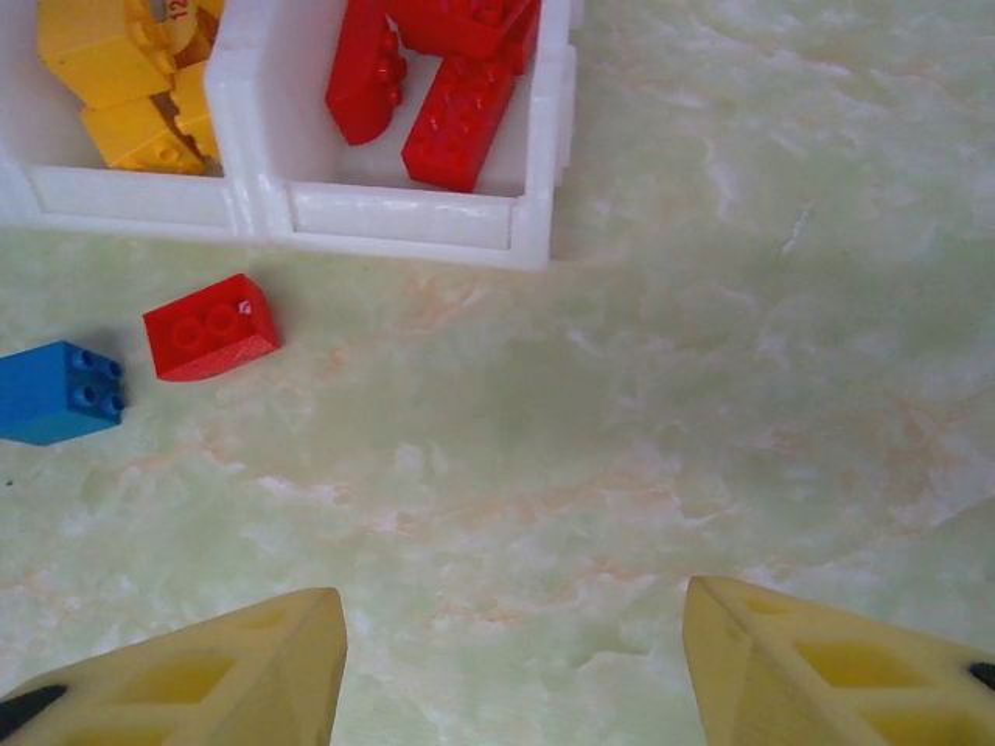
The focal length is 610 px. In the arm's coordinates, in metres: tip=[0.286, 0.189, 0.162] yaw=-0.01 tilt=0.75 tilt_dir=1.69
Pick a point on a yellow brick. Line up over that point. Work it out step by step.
Yellow brick: pixel (104, 47)
Going straight down, the gripper lands at: (559, 583)
Gap right in the picture ≈ -0.176 m
Gap up in the picture ≈ 0.215 m
Picture right, in the arm's axes = (cos(yaw), sin(yaw)) = (cos(-0.01), sin(-0.01)) = (1.000, -0.010)
Picture up, in the arm's axes = (-sin(yaw), cos(yaw)) = (0.010, 1.000)
Move = gap right · picture right + gap up · picture up = -0.176 · (1.000, -0.010) + 0.215 · (0.010, 1.000) = (-0.174, 0.217) m
Target = tip + move = (0.286, 0.189) + (-0.174, 0.217) = (0.112, 0.406) m
Distance to move = √((-0.174)² + 0.217²) = 0.278 m
Already lined up (within 0.02 m)? 0.278 ≥ 0.02, so no
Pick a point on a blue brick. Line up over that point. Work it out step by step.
Blue brick: pixel (59, 389)
Going straight down, the gripper lands at: (559, 583)
Gap right in the picture ≈ -0.199 m
Gap up in the picture ≈ 0.078 m
Picture right, in the arm's axes = (cos(yaw), sin(yaw)) = (cos(-0.01), sin(-0.01)) = (1.000, -0.010)
Picture up, in the arm's axes = (-sin(yaw), cos(yaw)) = (0.010, 1.000)
Move = gap right · picture right + gap up · picture up = -0.199 · (1.000, -0.010) + 0.078 · (0.010, 1.000) = (-0.198, 0.080) m
Target = tip + move = (0.286, 0.189) + (-0.198, 0.080) = (0.088, 0.269) m
Distance to move = √((-0.198)² + 0.080²) = 0.214 m
Already lined up (within 0.02 m)? 0.214 ≥ 0.02, so no
